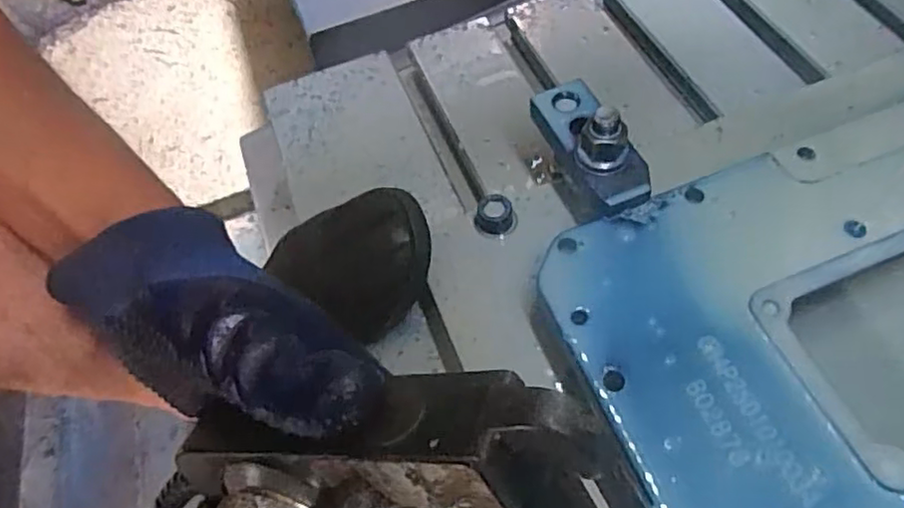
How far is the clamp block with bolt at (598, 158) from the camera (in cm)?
40.0
